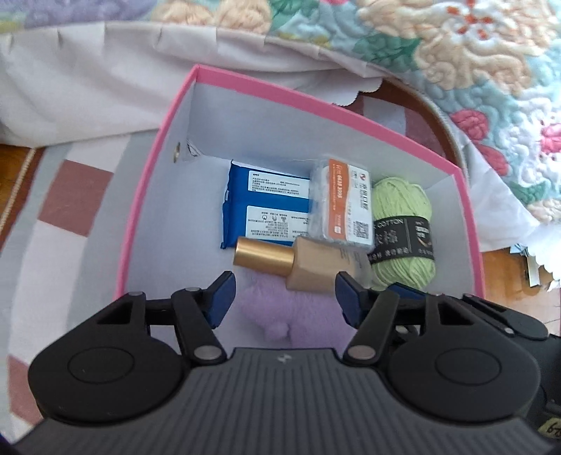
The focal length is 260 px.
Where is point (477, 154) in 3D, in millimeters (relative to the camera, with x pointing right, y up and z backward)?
(220, 69, -230)

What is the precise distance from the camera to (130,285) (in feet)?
0.36

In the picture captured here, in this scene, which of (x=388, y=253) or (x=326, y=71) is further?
(x=326, y=71)

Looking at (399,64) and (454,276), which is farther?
(454,276)

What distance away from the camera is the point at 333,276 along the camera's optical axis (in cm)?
19.4

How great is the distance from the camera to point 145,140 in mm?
233

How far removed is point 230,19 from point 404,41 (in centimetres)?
14.9

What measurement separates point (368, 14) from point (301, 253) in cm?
20.1

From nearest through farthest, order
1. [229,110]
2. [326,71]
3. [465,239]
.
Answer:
[229,110]
[465,239]
[326,71]

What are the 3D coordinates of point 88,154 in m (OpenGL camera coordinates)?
(-0.196, 0.062, -0.204)

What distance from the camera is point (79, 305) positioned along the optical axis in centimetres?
15.8

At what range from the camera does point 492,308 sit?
0.14 m

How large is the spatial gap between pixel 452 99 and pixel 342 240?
0.18m

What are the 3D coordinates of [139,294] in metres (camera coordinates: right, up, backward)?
(-0.056, -0.031, -0.087)

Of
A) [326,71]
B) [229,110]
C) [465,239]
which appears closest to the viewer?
[229,110]

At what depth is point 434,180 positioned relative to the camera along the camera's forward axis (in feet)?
0.85

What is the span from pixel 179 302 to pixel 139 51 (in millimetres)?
212

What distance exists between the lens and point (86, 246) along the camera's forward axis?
0.584ft

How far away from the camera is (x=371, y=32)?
0.562 feet

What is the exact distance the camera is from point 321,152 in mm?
239

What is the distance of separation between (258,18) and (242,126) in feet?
0.34

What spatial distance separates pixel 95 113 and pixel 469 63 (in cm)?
33.9
